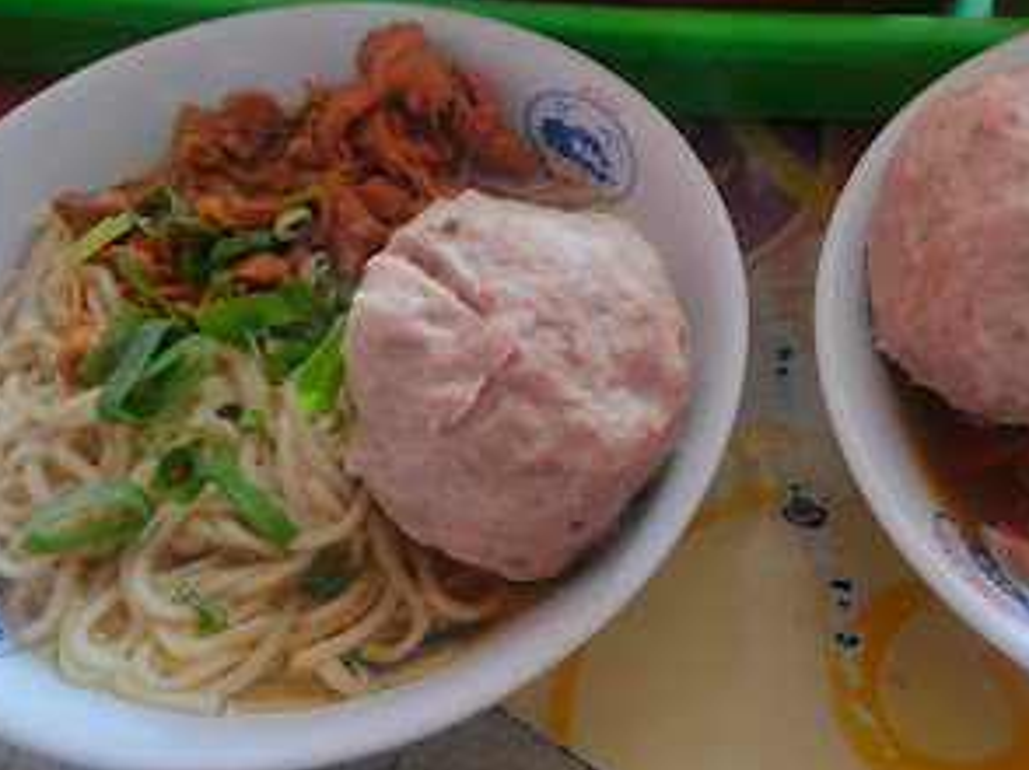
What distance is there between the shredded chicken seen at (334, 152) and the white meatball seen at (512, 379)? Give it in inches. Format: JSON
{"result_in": 3.7}
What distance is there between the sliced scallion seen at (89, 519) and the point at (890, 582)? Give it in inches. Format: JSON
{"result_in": 6.2}
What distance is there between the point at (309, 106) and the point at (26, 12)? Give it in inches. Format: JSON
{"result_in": 2.8}
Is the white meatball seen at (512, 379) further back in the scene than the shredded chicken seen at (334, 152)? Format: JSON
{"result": false}
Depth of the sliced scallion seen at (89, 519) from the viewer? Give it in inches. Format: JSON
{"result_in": 16.1}
